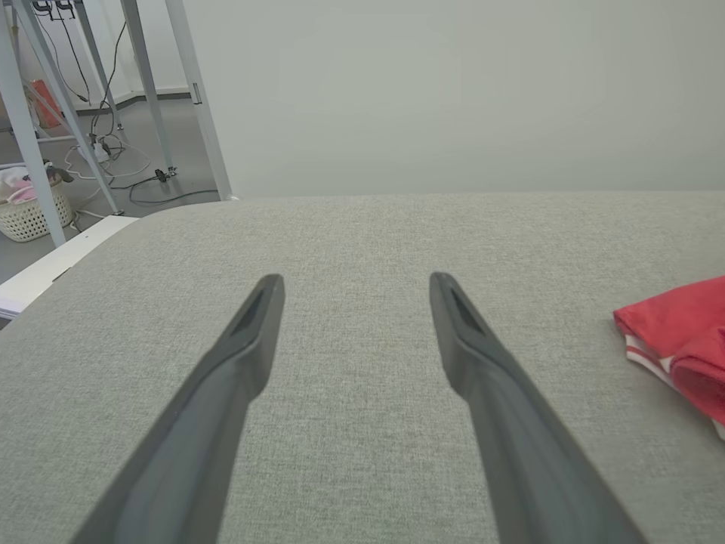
Prompt: Along the viewing direction, how far away is point (43,508)?
Response: 17.5 cm.

Prompt: please estimate depth for point (686,213)
Response: 36.7 cm.

Prompt: Can you tell me which is farther away, point (1,199) or point (678,468)?
Response: Point (1,199).

